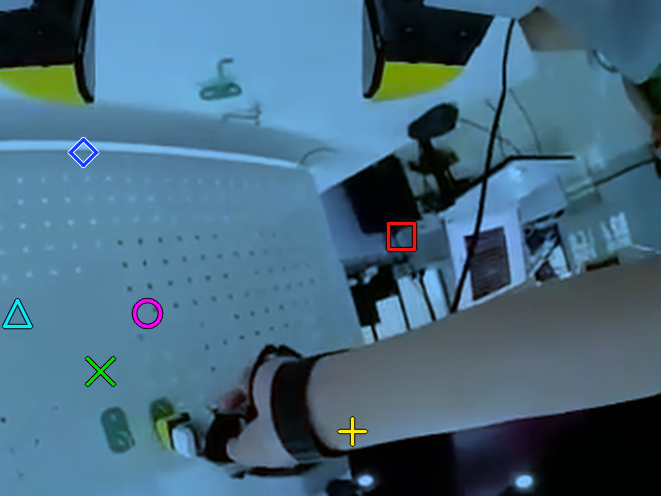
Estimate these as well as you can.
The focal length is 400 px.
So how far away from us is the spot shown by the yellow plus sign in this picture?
0.178m

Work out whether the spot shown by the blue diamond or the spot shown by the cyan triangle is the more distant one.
The spot shown by the blue diamond

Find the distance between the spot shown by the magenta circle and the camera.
0.369m

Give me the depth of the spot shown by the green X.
0.308m

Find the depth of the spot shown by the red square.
3.280m

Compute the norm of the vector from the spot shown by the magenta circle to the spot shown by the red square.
3.019m

